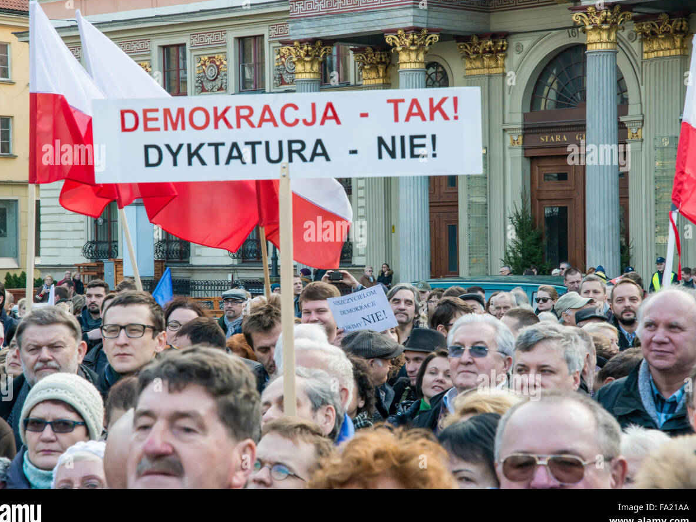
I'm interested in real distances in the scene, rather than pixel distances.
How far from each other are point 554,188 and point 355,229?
550 centimetres

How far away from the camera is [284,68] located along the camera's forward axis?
31.9 meters

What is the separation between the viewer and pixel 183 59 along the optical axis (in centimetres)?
3447

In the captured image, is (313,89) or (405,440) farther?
(313,89)

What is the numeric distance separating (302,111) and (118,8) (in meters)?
32.4

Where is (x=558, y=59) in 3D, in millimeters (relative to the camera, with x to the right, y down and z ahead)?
(5085, -4879, 27630)

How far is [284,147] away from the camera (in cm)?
497

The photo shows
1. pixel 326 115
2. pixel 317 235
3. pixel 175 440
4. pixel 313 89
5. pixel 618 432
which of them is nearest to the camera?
pixel 175 440

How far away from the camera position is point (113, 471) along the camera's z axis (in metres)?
3.71

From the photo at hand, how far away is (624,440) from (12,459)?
2.79m

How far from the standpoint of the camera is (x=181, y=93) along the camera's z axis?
34658 mm

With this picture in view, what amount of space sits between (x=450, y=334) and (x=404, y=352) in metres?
1.64

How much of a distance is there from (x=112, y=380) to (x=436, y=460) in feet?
12.3

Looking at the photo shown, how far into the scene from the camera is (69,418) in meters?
4.76

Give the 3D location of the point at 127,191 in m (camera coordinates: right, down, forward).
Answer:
(-1.94, -0.61, 9.99)

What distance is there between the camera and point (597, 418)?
364cm

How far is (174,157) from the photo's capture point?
16.8 ft

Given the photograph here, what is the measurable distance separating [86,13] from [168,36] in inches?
143

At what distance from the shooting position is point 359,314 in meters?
8.73

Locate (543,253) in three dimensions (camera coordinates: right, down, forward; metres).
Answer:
(4.75, -0.18, 27.74)

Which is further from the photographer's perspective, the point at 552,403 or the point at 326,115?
the point at 326,115

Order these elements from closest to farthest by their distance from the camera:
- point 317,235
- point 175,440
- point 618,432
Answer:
1. point 175,440
2. point 618,432
3. point 317,235

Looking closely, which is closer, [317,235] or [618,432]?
[618,432]
